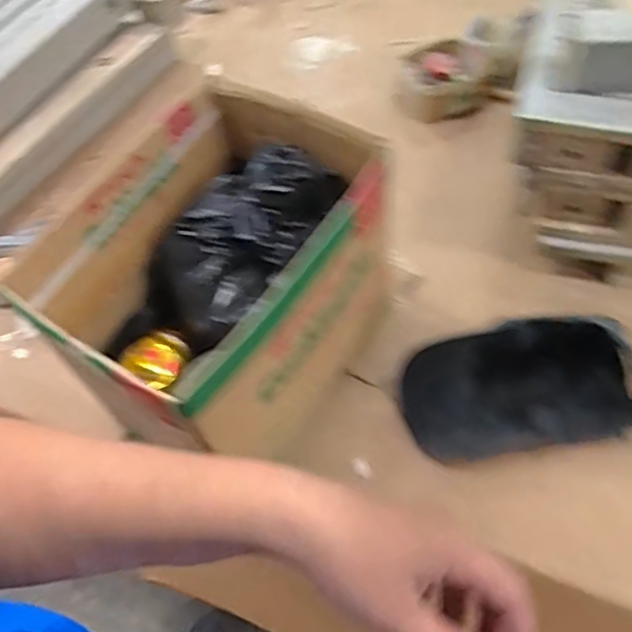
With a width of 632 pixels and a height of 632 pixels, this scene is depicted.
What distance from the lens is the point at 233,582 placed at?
85.2 centimetres

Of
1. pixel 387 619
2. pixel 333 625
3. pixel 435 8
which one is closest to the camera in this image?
pixel 387 619

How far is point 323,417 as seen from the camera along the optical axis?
0.705 m

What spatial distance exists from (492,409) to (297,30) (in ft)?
3.157

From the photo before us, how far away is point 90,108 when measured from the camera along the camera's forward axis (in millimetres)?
1135

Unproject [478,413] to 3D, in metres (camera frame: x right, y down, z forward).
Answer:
(0.193, 0.116, 0.743)

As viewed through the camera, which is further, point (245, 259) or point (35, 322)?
point (245, 259)

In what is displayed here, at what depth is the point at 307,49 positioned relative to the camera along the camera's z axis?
126.4 cm

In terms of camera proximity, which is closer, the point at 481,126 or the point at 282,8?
the point at 481,126

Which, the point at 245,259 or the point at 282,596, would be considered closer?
the point at 245,259

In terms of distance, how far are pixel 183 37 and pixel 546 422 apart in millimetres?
1144

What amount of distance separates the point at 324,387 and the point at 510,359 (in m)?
0.221

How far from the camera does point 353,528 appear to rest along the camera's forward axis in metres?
0.307

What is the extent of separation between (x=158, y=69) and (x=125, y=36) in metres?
0.085

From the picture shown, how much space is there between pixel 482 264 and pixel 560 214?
5.31 inches

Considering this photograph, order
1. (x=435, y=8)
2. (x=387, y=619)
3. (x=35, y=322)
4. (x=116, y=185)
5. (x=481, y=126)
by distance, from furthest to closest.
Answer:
(x=435, y=8) > (x=481, y=126) > (x=116, y=185) > (x=35, y=322) > (x=387, y=619)

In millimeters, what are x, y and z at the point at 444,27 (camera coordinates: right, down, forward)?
(264, -593, 1272)

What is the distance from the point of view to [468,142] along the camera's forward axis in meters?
1.072

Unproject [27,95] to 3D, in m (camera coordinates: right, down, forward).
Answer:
(-0.496, -0.380, 1.060)

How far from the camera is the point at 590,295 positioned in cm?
84.4

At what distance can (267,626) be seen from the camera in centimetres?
83.8

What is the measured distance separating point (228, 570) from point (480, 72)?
0.873m

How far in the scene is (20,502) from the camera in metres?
0.317
